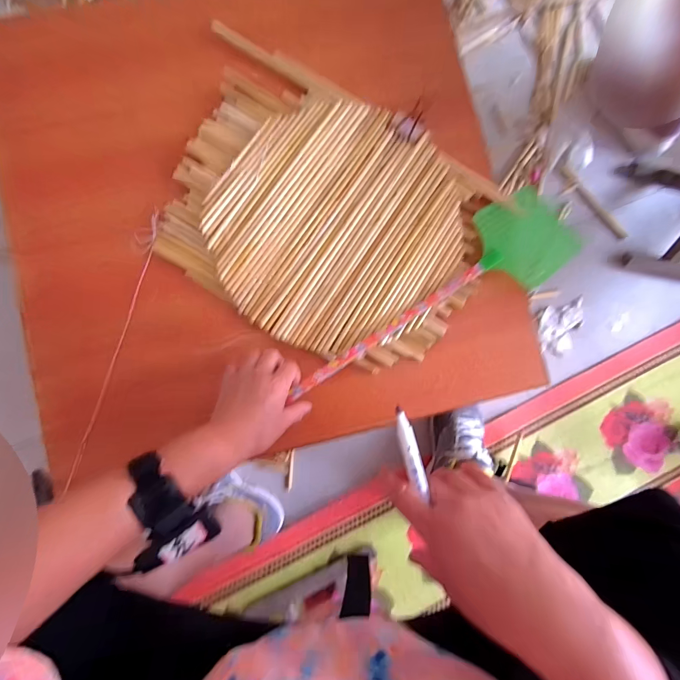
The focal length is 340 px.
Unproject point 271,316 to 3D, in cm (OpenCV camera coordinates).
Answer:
(-9.3, -3.2, 46.5)

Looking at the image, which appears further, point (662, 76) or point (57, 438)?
point (662, 76)

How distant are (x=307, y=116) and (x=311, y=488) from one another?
65.4cm

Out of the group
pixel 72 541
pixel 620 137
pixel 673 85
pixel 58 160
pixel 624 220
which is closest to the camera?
pixel 72 541

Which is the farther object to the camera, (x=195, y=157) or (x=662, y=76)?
(x=662, y=76)

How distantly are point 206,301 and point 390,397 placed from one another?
29.1 centimetres

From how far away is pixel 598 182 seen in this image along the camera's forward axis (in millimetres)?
822

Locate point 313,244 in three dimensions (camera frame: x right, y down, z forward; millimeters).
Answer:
(-36, -132, 474)

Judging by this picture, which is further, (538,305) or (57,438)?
(538,305)

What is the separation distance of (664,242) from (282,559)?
1.117 metres

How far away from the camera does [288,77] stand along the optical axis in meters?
0.490

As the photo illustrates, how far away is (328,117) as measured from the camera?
0.480m

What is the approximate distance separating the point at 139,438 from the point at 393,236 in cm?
44.6

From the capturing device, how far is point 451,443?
643 millimetres

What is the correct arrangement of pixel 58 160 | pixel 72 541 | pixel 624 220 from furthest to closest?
pixel 624 220
pixel 58 160
pixel 72 541

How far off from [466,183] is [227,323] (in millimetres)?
392

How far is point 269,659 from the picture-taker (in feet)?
0.796

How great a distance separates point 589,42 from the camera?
0.778 metres

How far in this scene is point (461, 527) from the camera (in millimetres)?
241

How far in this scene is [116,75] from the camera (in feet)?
1.681

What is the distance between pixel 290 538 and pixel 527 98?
1073mm

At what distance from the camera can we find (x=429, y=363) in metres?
0.488

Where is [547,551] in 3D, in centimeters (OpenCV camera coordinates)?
(14.0, 14.2, 23.0)
